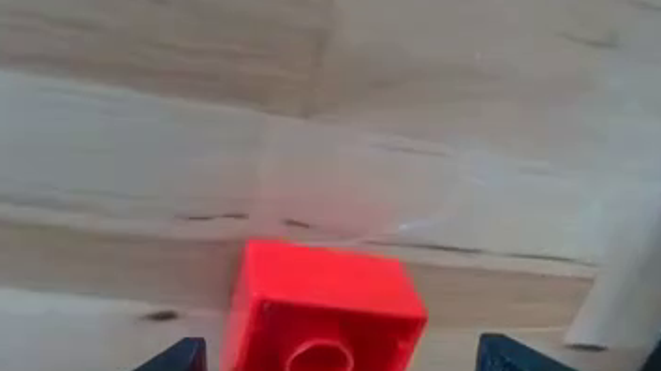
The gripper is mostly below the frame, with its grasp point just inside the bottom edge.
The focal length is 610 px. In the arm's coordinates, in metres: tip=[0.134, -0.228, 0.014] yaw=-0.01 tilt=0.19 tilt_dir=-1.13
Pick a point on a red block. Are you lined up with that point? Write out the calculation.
Red block: at (326, 317)
Going straight down, the gripper lands at: (345, 350)
Gap right in the image ≈ -0.003 m
Gap up in the image ≈ 0.006 m
Image right, in the arm's axes = (cos(yaw), sin(yaw)) = (cos(-0.01), sin(-0.01)) = (1.000, -0.010)
Image up, in the arm's axes = (-sin(yaw), cos(yaw)) = (0.010, 1.000)
Move = gap right × image right + gap up × image up = -0.003 × (1.000, -0.010) + 0.006 × (0.010, 1.000) = (-0.003, 0.006) m
New position = tip + move = (0.134, -0.228) + (-0.003, 0.006) = (0.131, -0.222) m
Length of the move = √((-0.003)² + 0.006²) = 0.007 m
Lined up (within 0.02 m)? 0.007 < 0.02, so yes
